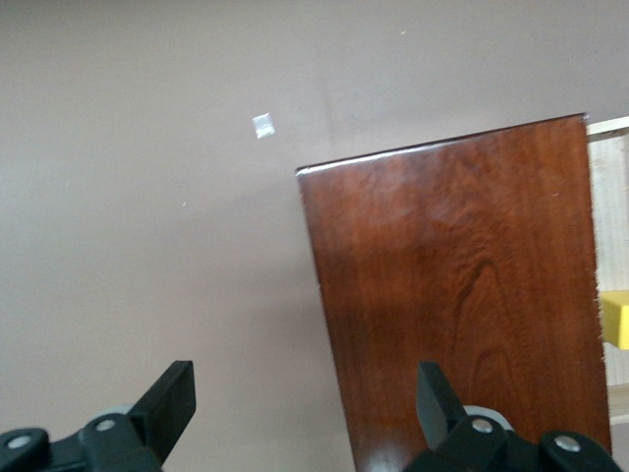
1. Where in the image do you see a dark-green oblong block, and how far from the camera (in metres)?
I can't find the dark-green oblong block in this picture.
